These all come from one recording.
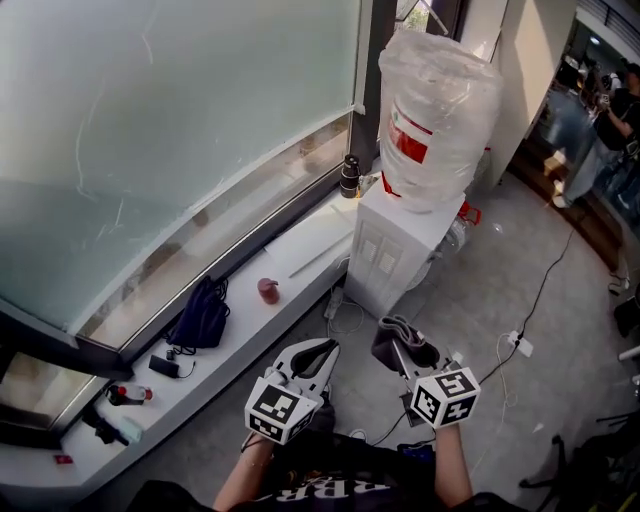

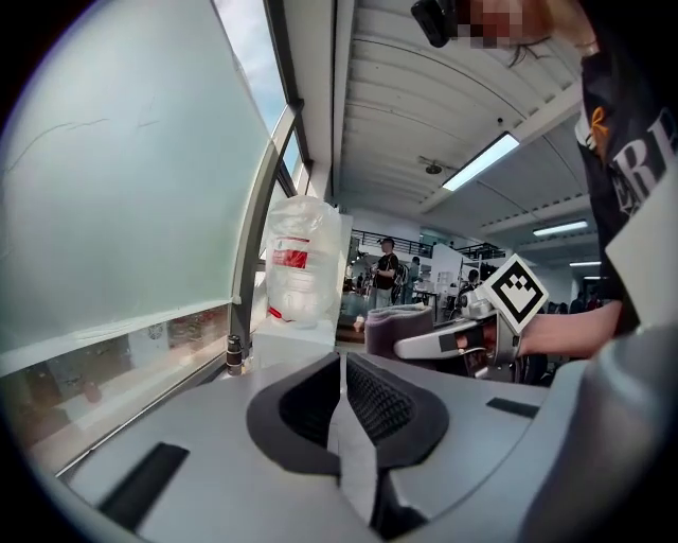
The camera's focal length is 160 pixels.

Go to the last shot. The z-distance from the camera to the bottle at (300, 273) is 20.6 inches.
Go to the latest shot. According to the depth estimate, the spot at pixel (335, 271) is 23.8 inches from the camera.
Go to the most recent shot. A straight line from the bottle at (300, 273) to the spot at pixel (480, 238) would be 181.8 inches long.
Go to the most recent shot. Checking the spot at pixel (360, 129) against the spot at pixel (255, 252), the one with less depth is the spot at pixel (255, 252).
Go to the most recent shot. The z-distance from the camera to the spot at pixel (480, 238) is 127.2 inches.
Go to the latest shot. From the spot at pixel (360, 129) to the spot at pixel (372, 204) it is 67.6 inches.
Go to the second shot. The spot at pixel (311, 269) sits 21.0 inches from the camera.
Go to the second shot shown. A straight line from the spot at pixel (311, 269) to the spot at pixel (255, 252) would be 27.0 inches long.
